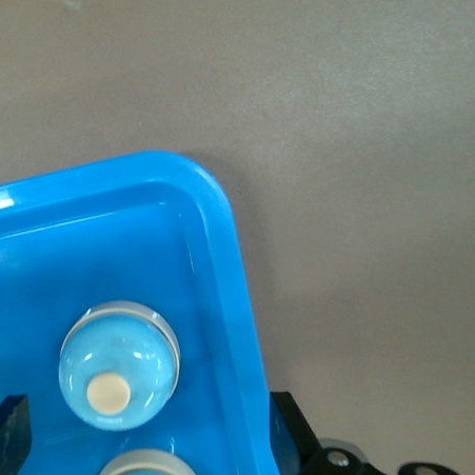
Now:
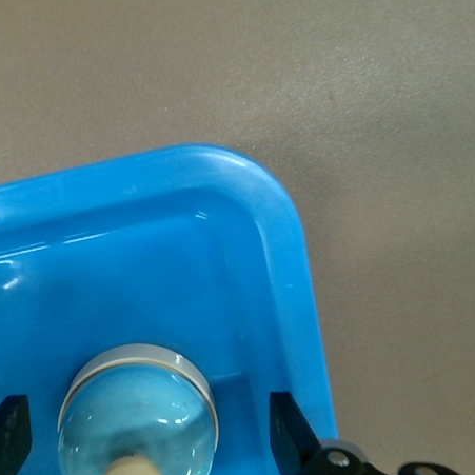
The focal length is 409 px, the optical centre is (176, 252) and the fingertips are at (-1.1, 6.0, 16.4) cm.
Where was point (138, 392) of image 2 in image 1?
[118, 331]
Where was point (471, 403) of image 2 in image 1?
[382, 352]
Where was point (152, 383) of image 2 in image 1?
[128, 327]
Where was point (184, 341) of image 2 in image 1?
[156, 300]
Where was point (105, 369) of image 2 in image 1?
[94, 316]
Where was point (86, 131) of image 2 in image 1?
[81, 140]
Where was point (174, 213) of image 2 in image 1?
[146, 202]
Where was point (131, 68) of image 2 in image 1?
[114, 94]
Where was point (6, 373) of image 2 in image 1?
[16, 330]
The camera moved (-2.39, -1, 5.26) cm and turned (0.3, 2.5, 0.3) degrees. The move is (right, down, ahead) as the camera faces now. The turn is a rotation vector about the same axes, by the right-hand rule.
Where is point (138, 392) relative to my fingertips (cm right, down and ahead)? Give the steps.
Same point in image 1: (118, 331)
Lens distortion: small
Corrected for the turn = (118, 331) rotated by (-0.3, -2.5, -0.3) degrees = (100, 334)
Disparity in y = 334 - 392 = -58 px
Pixels from centre = 334 - 252 = 82 px
Depth = (focal length * move down - pixels from centre * move ahead) / disparity = (409 * (-1) - 82 * 5.26) / (-58) = (-409 - 431.32) / (-58) = -840.32 / (-58) = 14.5 cm
Right of the camera = (x - centre x) * depth / focal length = (138 - 176) * 14.5 / 409 = -1.3 cm
Down from the camera = (y - centre y) * depth / focal length = (392 - 252) * 14.5 / 409 = 5.0 cm
From the fingertips = (right, down, depth) - fingertips = (-1.3, 5.0, 14.5) - (-1.1, 6.0, 16.4) = (-0.2, -1.0, -1.9) cm
Between the fingers? maybe
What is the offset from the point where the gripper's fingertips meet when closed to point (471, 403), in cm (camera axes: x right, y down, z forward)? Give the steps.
Same point in image 1: (382, 352)
Lens distortion: small
Corrected for the turn = (382, 352) rotated by (-0.3, -2.5, -0.3) degrees = (361, 351)
Disparity in x = 361 - 471 = -110 px
Pixels from centre = 361 - 176 = 185 px
Depth = (focal length * move right - pixels from centre * move ahead) / disparity = (409 * (-2.39) - 185 * 5.26) / (-110) = (-977.51 - 973.1) / (-110) = -1950.61 / (-110) = 17.7 cm
Right of the camera ~ 12.9 cm
Down from the camera ~ 6.7 cm
From the fingertips = (right, down, depth) - fingertips = (12.9, 6.7, 17.7) - (-1.1, 6.0, 16.4) = (14.0, 0.7, 1.3) cm
Between the fingers? no
